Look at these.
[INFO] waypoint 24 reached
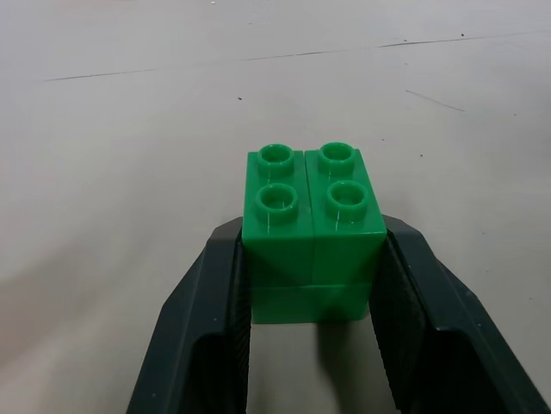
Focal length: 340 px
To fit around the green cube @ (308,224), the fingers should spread 3.2 centimeters.
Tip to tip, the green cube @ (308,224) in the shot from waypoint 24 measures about 4.7 centimeters.
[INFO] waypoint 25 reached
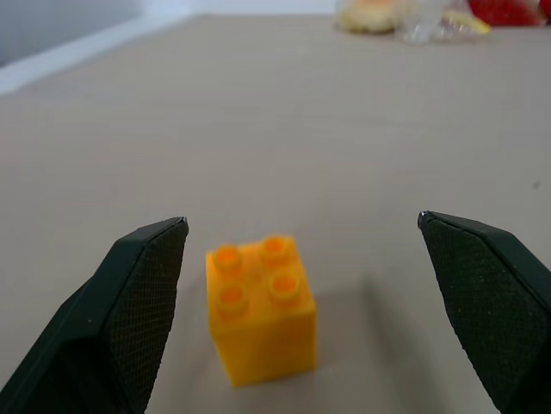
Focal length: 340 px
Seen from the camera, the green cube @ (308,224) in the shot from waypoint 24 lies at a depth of 7.6 centimeters.
